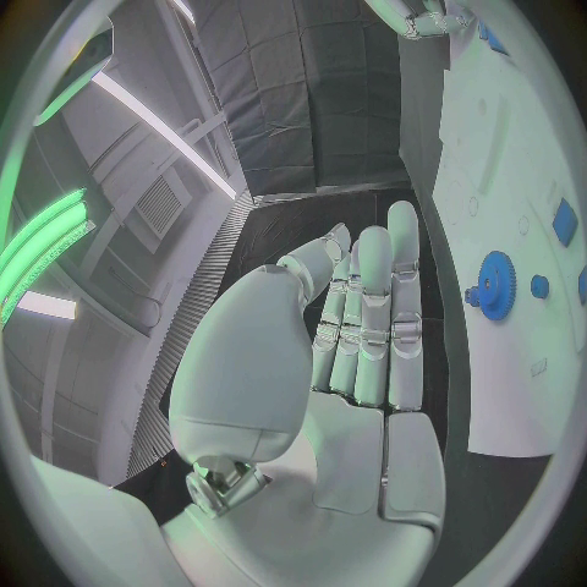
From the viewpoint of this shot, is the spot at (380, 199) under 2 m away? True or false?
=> true
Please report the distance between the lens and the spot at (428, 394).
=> 0.545 m
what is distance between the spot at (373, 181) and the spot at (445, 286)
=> 1.135 m
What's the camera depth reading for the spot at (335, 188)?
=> 1.226 m
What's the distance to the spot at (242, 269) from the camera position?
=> 1.184 m
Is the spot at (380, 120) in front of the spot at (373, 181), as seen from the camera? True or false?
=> true
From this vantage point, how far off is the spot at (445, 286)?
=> 0.234 m
